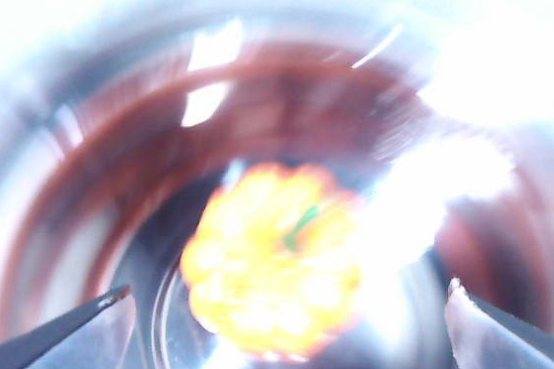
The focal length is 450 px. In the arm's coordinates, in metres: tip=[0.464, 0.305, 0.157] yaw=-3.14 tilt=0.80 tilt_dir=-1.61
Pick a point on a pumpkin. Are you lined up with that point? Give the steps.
Pumpkin: at (269, 262)
Going straight down, the gripper lands at: (285, 321)
Error right in the image ≈ -0.007 m
Error up in the image ≈ 0.021 m
Image right, in the arm's axes = (cos(yaw), sin(yaw)) = (cos(-3.14), sin(-3.14)) = (-1.000, -0.002)
Image up, in the arm's axes = (-sin(yaw), cos(yaw)) = (0.002, -1.000)
Move = error right × image right + error up × image up = -0.007 × (-1.000, -0.002) + 0.021 × (0.002, -1.000) = (0.007, -0.021) m
New position = tip + move = (0.464, 0.305) + (0.007, -0.021) = (0.471, 0.284) m
Distance to move = √(0.007² + (-0.021)²) = 0.022 m
Lined up (within 0.02 m)? 0.022 ≥ 0.02, so no
